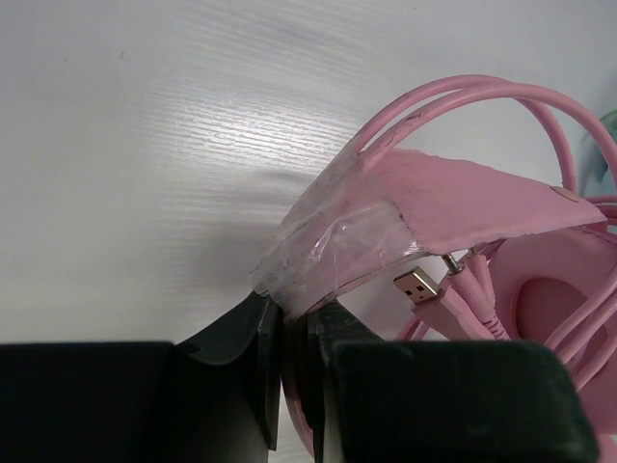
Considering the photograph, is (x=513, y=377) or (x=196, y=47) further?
(x=196, y=47)

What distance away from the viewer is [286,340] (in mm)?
107

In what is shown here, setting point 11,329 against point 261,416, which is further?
point 11,329

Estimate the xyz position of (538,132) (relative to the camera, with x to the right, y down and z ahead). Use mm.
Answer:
(207, -95, 340)

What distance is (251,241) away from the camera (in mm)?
227

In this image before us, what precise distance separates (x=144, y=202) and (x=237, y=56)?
3.96 inches

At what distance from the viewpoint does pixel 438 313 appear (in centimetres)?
13.3

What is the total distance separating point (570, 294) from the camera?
6.81 inches

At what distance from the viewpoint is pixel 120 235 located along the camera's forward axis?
7.74 inches

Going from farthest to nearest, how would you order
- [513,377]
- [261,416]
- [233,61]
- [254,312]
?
[233,61]
[254,312]
[261,416]
[513,377]

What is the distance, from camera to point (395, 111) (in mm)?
123

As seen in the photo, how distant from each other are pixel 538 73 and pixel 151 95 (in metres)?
0.329

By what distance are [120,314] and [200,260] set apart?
50mm

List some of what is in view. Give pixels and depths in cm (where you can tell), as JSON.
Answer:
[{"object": "pink headband", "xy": [463, 198], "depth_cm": 11.6}, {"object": "USB plug", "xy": [416, 283]}, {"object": "ear cup", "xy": [568, 289], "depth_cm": 17.3}]

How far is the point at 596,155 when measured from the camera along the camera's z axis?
0.380 metres

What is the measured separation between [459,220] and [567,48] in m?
0.361

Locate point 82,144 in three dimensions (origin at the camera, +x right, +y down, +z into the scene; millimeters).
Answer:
(-115, -47, 188)

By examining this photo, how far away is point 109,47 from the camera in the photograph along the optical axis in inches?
7.54
